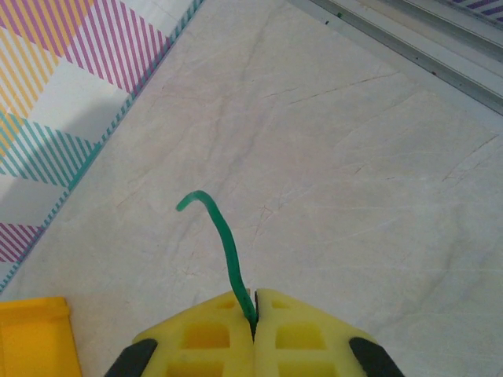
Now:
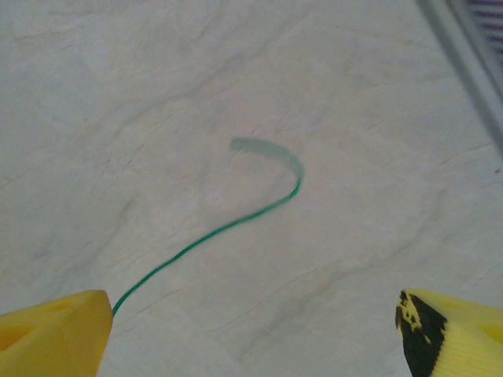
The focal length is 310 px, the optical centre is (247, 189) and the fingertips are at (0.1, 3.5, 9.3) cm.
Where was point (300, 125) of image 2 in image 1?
[297, 194]
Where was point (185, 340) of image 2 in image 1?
out of view
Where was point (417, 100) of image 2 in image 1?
[394, 127]
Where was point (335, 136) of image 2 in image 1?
[327, 191]
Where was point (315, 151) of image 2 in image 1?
[315, 211]
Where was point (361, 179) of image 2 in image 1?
[364, 224]
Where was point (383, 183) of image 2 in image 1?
[387, 221]
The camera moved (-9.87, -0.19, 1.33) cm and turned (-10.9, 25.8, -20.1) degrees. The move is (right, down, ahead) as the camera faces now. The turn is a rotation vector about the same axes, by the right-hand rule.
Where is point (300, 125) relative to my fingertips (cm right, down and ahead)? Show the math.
Same point in image 1: (297, 194)
Lens distortion: small
Corrected for the turn = (297, 194) rotated by (10.9, -25.8, 20.1) degrees = (163, 126)
Disparity in x = 163 - 300 = -137 px
Pixels from centre = 163 - 247 = -84 px
Depth = (focal length · move right - pixels from centre · move ahead) / disparity = (310 · (-9.87) - (-84) · 1.33) / (-137) = (-3059.7 - (-111.72)) / (-137) = -2947.98 / (-137) = 21.5 cm
Right of the camera = (x - centre x) · depth / focal length = (300 - 247) · 21.5 / 310 = 3.7 cm
Down from the camera = (y - centre y) · depth / focal length = (125 - 189) · 21.5 / 310 = -4.4 cm
From the fingertips = (right, down, depth) - fingertips = (3.7, -4.4, 21.5) - (0.1, 3.5, 9.3) = (3.6, -7.9, 12.2) cm
Is that point where the fingertips would close? no
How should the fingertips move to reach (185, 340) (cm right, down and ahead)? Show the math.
Same point in image 1: out of view, so can't triangulate
Depth ≈ 20.0 cm
Right of the camera = (x - centre x) · depth / focal length = (185 - 247) · 20.0 / 310 = -4.0 cm
Down from the camera = (y - centre y) · depth / focal length = (340 - 189) · 20.0 / 310 = 9.7 cm
From the fingertips = (right, down, depth) - fingertips = (-4.0, 9.7, 20.0) - (0.1, 3.5, 9.3) = (-4.1, 6.2, 10.7) cm
Is that point where the fingertips would close? no
